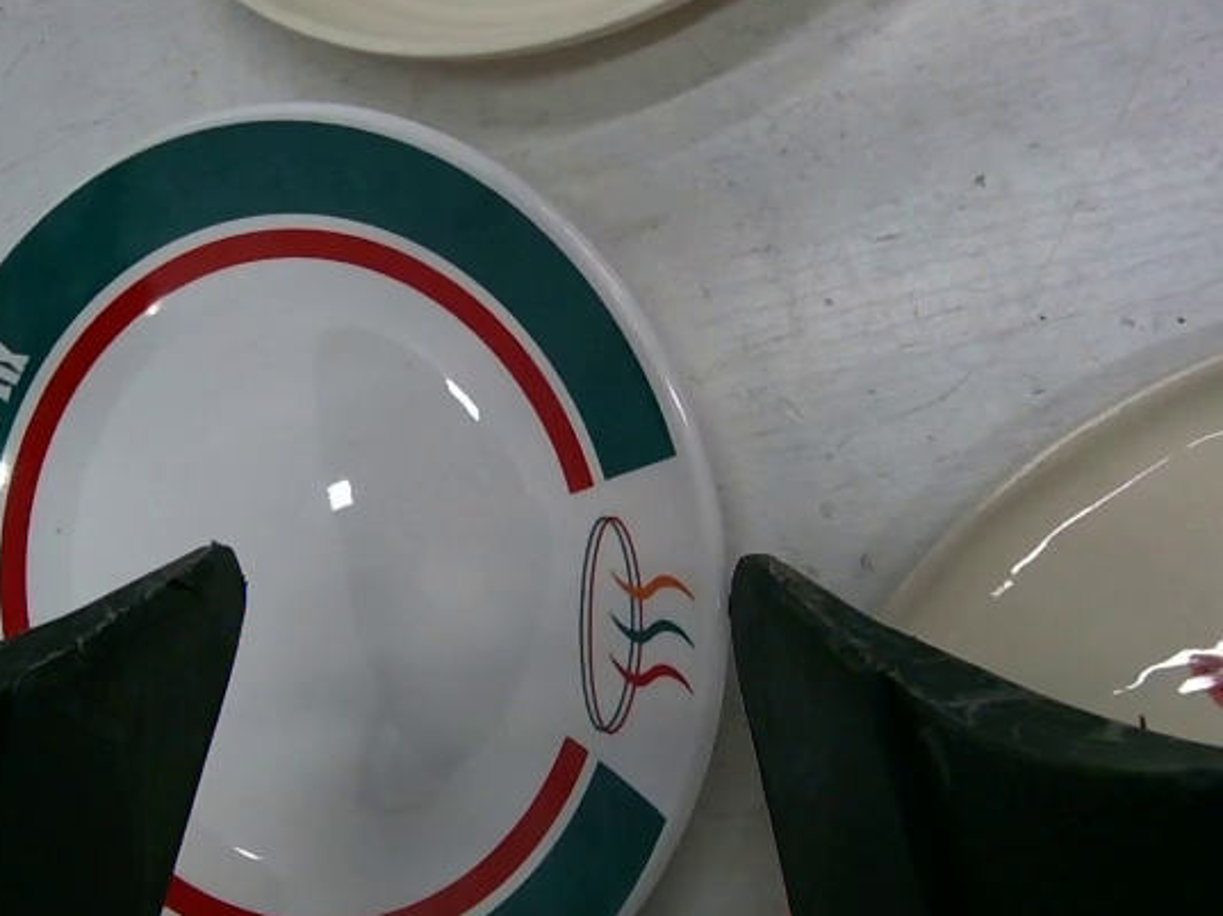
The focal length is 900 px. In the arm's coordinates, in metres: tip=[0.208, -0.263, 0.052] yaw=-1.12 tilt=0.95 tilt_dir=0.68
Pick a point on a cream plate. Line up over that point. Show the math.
Cream plate: pixel (1101, 586)
Going straight down, the gripper lands at: (546, 557)
Error right in the image: about 0.099 m
Error up in the image: about -0.002 m
Image right, in the arm's axes = (cos(yaw), sin(yaw)) = (cos(-1.12), sin(-1.12)) = (0.436, -0.900)
Image up, in the arm's axes = (-sin(yaw), cos(yaw)) = (0.900, 0.436)
Move = error right * image right + error up * image up = 0.099 * (0.436, -0.900) + (-0.002) * (0.900, 0.436) = (0.041, -0.090) m
Goal = tip + move = (0.208, -0.263) + (0.041, -0.090) = (0.249, -0.353) m
Length of the move = sqrt(0.041^2 + (-0.090)^2) = 0.099 m
Lined up before the move (within 0.02 m)? 0.099 >= 0.02, so no
